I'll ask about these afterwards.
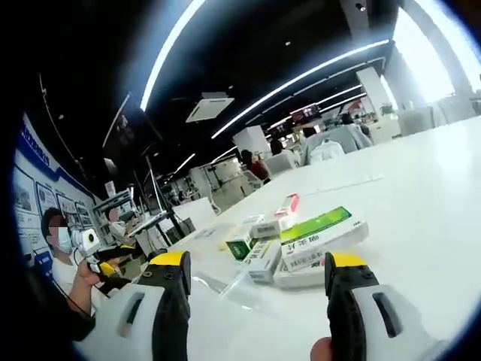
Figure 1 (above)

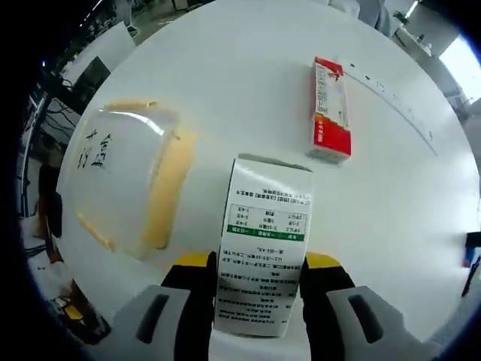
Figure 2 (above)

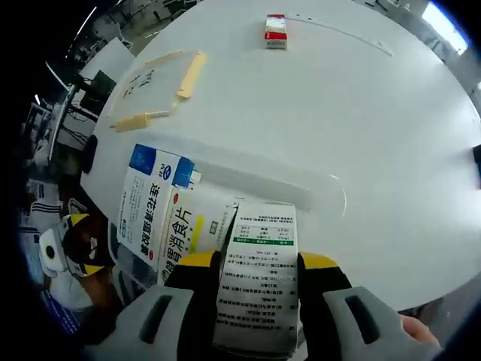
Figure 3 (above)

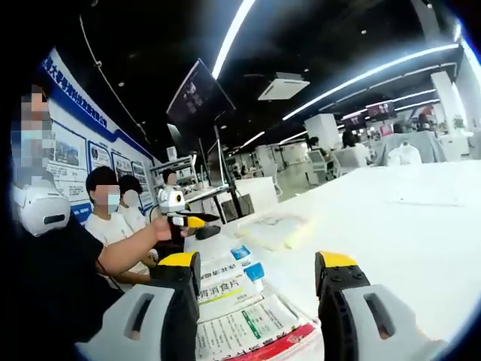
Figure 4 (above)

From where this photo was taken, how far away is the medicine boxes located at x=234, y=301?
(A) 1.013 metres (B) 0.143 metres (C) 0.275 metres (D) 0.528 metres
(B)
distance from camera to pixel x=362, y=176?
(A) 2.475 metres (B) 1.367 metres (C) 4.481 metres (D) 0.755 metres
(D)
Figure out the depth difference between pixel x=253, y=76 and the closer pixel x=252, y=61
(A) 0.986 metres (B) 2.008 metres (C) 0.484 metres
(C)
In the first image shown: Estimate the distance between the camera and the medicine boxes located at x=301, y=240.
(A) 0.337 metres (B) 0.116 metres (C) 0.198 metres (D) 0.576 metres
(C)
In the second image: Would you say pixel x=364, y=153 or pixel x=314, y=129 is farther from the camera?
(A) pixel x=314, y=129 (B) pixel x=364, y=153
(B)
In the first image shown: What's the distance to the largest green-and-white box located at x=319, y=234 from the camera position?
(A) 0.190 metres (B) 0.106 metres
(A)
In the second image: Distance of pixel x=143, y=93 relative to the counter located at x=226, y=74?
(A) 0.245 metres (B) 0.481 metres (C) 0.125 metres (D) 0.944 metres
(C)
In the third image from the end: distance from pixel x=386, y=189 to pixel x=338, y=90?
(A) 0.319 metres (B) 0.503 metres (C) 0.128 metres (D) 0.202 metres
(C)
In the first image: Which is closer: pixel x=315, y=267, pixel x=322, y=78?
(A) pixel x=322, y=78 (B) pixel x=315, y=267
(B)
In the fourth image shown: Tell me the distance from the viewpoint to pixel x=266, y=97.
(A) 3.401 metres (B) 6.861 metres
(A)
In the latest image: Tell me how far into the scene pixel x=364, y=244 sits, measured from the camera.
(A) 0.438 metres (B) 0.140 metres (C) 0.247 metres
(C)
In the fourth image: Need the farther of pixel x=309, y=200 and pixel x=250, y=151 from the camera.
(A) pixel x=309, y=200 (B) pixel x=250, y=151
(B)
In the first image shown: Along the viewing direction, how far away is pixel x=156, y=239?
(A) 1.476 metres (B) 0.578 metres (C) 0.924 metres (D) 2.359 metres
(A)
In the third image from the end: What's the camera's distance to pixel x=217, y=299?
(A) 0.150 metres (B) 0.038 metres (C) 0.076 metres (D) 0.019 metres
(C)
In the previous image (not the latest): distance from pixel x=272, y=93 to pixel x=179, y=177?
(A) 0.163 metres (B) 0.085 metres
(A)
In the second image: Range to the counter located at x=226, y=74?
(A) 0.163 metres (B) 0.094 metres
(A)
